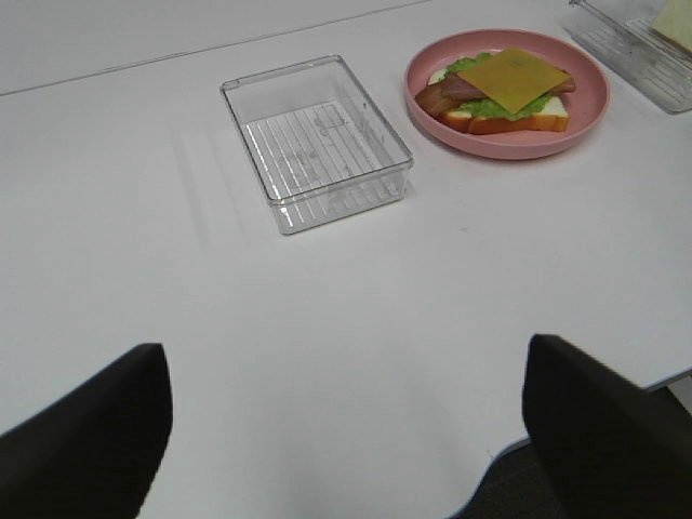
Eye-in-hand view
Q: Which of the spot at pixel (140, 331) and the spot at pixel (71, 429) is at the front, depth-wise?
A: The spot at pixel (71, 429) is closer to the camera.
Q: how far between the spot at pixel (140, 331) and the spot at pixel (590, 37)
A: It's about 61.6 centimetres.
Q: How far would I have to move to get from the spot at pixel (71, 429) to the spot at pixel (411, 23) in a straight line?
A: They're about 71.5 centimetres apart.
Q: From the camera's point of view, how much farther is the spot at pixel (411, 23) than the spot at pixel (278, 229)?
A: About 23.1 centimetres.
Q: Which is nearer in depth, the spot at pixel (590, 37) or the spot at pixel (334, 325)?
A: The spot at pixel (334, 325) is closer.
Q: Depth to the spot at pixel (671, 173), please.
A: Looks like 51.1 centimetres.
